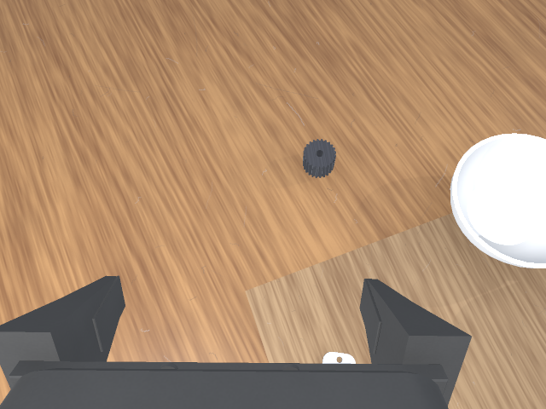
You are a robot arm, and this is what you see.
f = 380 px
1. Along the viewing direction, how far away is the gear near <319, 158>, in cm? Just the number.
29.2
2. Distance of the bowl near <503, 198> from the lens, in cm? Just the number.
28.6
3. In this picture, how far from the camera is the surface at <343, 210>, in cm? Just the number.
29.6
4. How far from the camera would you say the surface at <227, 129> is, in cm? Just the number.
32.7
